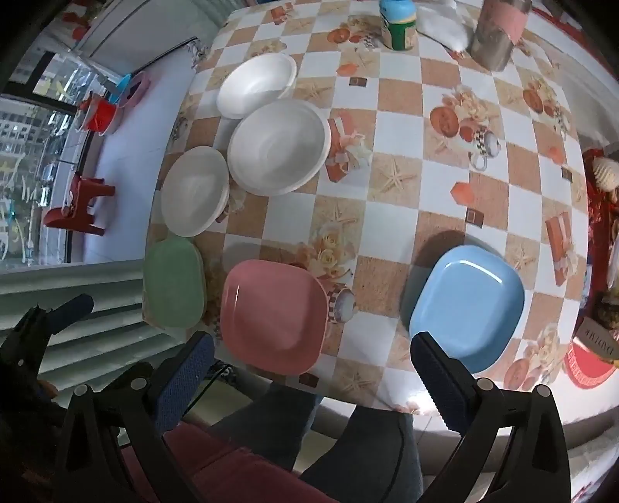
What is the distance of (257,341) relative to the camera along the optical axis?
31.2cm

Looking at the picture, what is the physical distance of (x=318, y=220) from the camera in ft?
0.934

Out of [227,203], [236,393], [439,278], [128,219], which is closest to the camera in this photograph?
[439,278]

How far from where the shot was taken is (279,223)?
0.977 feet

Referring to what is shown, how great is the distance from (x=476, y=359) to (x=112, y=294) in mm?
981

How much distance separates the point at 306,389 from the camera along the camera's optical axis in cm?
29.9

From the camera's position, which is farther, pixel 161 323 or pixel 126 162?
pixel 126 162

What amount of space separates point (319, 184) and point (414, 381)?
28.0 centimetres

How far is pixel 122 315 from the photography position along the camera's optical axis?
0.645 meters

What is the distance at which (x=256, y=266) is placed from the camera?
11.76 inches

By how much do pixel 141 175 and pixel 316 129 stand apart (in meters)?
1.385

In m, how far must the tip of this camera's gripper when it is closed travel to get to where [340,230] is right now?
0.171

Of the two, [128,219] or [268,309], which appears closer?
[268,309]

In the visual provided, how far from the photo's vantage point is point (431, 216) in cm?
25.0

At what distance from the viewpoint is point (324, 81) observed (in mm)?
272

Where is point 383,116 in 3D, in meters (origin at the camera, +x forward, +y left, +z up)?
(0.256, -0.094, 0.190)

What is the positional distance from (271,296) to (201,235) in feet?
0.472

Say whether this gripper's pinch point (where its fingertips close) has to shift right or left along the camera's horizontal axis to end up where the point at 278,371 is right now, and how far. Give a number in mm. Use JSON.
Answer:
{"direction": "left", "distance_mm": 45}

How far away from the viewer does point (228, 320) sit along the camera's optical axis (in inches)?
12.17

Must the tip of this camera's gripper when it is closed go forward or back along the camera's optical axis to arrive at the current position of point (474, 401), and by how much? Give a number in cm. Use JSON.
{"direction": "back", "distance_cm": 7.5}

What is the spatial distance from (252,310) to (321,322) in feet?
0.312

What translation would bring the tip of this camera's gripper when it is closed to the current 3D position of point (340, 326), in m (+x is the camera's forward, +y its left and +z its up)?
(0.156, -0.036, -0.041)

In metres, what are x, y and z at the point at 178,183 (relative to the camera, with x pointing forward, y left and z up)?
(0.334, 0.216, 0.131)

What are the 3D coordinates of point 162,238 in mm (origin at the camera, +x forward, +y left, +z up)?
(356, 256, 42)

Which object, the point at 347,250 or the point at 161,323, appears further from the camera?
the point at 161,323

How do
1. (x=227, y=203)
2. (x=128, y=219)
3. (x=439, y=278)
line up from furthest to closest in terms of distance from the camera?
(x=128, y=219) > (x=227, y=203) > (x=439, y=278)

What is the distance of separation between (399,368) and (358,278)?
129 millimetres
